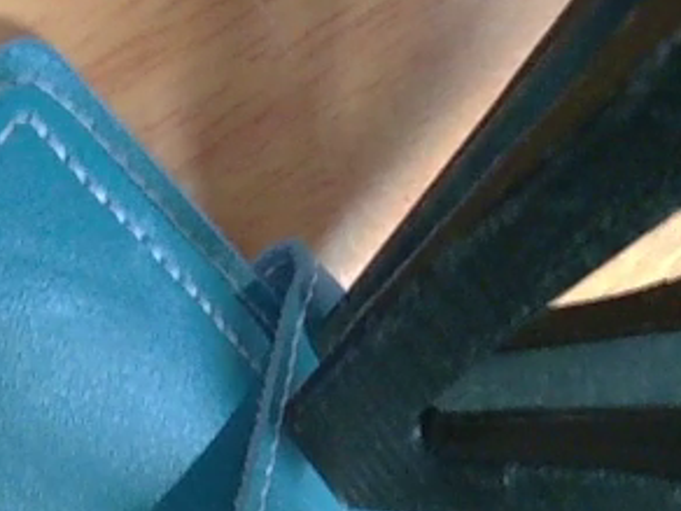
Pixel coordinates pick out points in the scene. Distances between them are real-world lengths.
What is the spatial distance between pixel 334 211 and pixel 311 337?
22mm

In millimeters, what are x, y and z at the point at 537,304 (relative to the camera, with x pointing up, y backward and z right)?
(-4, -77, 16)

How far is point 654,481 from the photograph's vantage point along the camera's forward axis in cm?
8.4

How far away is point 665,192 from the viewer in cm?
6.7

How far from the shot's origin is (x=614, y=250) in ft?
0.234

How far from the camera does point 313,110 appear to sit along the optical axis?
12.0cm

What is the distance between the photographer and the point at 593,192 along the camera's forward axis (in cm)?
6.9

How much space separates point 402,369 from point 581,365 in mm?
32

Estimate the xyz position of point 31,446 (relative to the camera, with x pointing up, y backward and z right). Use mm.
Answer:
(-19, -86, -31)

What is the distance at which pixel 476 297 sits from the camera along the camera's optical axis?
0.079 m

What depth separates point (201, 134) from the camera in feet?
0.362

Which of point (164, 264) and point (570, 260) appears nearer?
point (570, 260)

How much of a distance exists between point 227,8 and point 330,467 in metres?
0.054

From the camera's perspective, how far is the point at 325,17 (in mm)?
119

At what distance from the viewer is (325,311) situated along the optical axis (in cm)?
11.3

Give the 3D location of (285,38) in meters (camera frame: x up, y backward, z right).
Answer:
(0.026, -0.116, -0.007)

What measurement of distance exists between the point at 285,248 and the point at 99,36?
0.111 ft

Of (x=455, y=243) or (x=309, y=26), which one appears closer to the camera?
(x=455, y=243)

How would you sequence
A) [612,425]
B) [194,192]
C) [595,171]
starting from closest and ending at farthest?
[595,171], [612,425], [194,192]

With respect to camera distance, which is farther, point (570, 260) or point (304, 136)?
point (304, 136)

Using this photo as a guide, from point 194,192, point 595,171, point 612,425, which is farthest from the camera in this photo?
point 194,192

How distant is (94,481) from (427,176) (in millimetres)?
67
